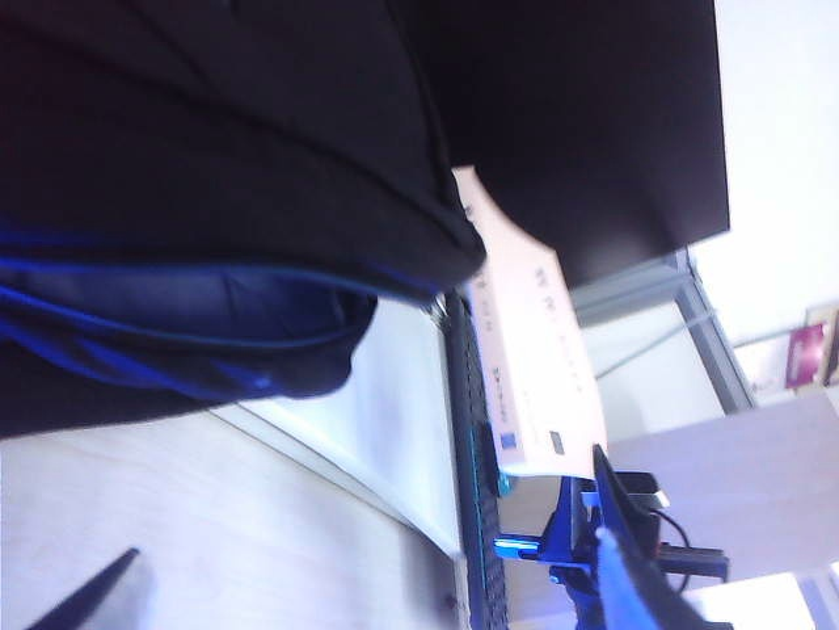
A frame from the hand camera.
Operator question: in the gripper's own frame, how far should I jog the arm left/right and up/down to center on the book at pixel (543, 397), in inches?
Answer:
Right: 3.2 inches, down: 6.3 inches
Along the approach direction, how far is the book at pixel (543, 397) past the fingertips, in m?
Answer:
0.259 metres
